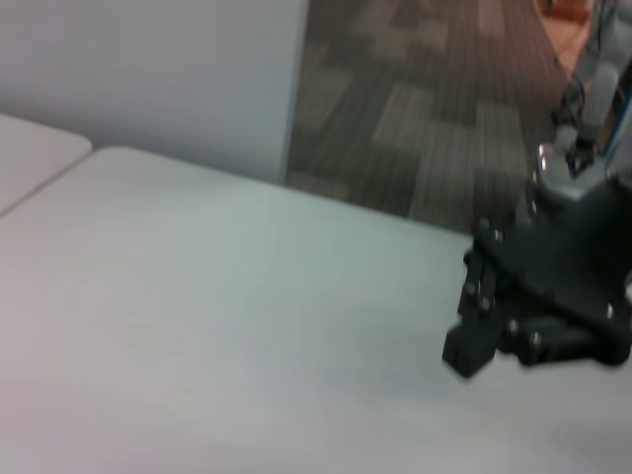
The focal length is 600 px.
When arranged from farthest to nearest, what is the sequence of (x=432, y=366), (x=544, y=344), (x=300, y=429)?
(x=432, y=366)
(x=300, y=429)
(x=544, y=344)

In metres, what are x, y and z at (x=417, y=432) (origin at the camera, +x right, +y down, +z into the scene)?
(0.070, 0.124, 0.392)

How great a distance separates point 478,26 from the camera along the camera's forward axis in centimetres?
446.4

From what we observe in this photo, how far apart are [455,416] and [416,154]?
2155 mm

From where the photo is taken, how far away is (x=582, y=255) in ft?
1.039

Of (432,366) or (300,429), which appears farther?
(432,366)

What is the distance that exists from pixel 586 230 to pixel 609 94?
154.3 centimetres

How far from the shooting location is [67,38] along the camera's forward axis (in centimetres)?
64.1

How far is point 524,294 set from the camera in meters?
0.316

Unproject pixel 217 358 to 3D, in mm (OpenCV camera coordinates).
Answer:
(-64, 82, 419)

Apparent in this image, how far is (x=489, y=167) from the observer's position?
8.150 ft

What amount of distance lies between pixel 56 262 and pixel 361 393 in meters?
0.260

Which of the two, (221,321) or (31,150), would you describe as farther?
(31,150)

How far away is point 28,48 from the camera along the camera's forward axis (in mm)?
657

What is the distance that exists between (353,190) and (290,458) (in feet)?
6.009

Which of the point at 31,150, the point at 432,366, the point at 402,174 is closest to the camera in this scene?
the point at 432,366

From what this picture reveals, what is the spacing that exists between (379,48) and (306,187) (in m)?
1.842

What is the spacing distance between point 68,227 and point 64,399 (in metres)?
0.193

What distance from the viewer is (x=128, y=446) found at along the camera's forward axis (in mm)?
351

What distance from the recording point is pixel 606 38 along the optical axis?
1.576 metres

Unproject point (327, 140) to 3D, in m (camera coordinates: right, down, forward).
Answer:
(0.073, -0.413, 2.471)

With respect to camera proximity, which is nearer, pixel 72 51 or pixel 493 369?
pixel 493 369

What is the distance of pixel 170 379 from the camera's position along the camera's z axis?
0.397m
